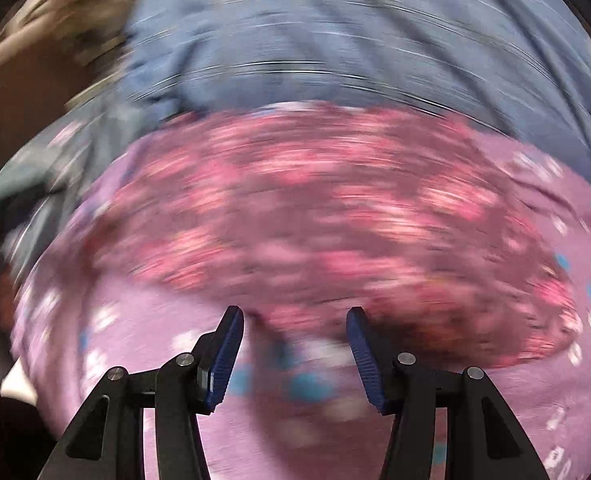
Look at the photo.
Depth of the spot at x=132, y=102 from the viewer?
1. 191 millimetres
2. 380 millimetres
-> 2. 380 millimetres
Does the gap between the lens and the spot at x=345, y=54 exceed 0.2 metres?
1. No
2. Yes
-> 2. Yes
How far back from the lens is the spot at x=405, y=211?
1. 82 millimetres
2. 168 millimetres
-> 2. 168 millimetres
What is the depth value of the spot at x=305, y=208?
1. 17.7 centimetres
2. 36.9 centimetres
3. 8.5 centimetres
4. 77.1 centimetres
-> 1. 17.7 centimetres
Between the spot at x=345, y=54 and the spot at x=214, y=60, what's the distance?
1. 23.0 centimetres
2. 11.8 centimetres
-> 1. 23.0 centimetres
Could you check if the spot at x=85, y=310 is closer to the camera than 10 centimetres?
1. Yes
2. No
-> 2. No
